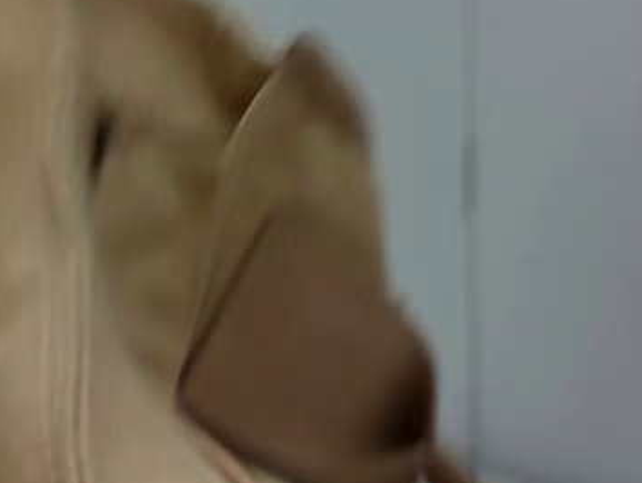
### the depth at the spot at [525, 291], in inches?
27.4

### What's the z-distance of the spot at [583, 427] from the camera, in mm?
676

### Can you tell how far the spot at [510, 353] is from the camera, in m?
0.713

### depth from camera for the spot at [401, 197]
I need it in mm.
770

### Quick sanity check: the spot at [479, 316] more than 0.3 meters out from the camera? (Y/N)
Y

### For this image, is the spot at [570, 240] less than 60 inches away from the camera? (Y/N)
Y

